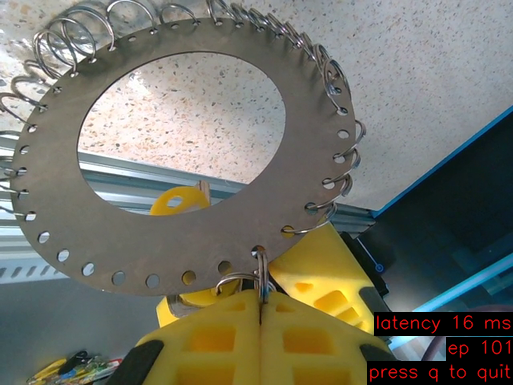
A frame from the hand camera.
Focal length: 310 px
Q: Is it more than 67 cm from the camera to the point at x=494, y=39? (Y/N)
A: N
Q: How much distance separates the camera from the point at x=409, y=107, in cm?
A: around 37 cm
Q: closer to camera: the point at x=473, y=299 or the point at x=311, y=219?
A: the point at x=311, y=219
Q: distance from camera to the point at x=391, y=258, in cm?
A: around 71 cm
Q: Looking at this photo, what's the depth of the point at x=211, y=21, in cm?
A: around 17 cm
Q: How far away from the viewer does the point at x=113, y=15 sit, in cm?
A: around 15 cm
